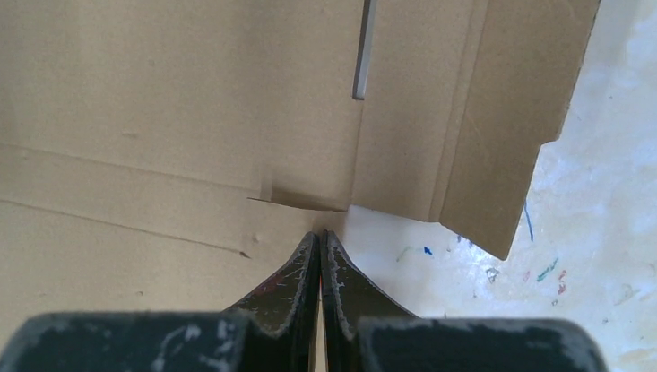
Q: Is the spot at pixel (131, 299) more than 36 cm from where the picture was taken?
A: No.
Q: Checking: how far is the spot at pixel (211, 67) from my camera right now?
A: It's 14.8 cm away.
Q: Depth of the spot at pixel (101, 97) from the viewer?
A: Around 16.1 cm.
Q: Distance from camera to the spot at pixel (1, 41): does it exceed 30 cm?
A: No.
Q: Give me the range from the camera to the spot at pixel (219, 118).
A: It's about 15.3 cm away.
Q: Where along the depth axis is the spot at pixel (469, 288), counting from the camera?
A: About 15.2 cm from the camera.
Q: what depth is the spot at pixel (636, 76) at
A: Approximately 12.2 cm.
Q: The spot at pixel (131, 299) is how far from the spot at pixel (211, 67)?
A: About 11.9 cm, straight-line.
